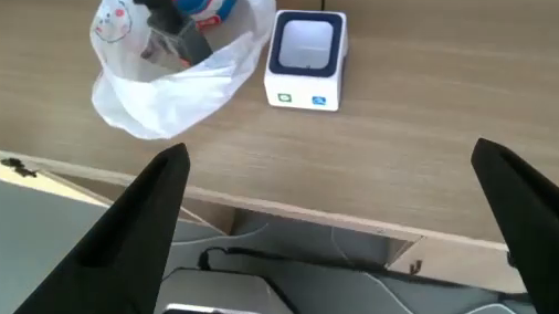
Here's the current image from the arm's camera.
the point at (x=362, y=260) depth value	1046mm.
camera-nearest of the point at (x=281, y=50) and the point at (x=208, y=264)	The point at (x=281, y=50).
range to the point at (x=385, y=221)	397mm.
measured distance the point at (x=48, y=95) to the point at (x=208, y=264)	729mm.
